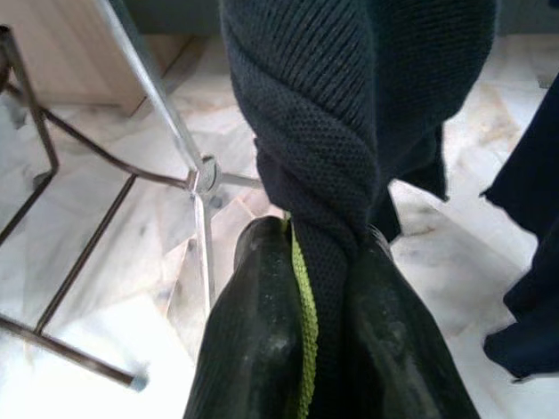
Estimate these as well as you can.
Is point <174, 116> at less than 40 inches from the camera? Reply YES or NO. YES
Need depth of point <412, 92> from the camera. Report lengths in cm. approximately 9.0 centimeters
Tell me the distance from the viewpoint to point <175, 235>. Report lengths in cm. approximately 93.2 centimeters
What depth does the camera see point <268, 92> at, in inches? approximately 2.6 inches
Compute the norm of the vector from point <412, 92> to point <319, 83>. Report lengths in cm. approximately 3.9 centimeters
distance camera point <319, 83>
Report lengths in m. approximately 0.063 meters
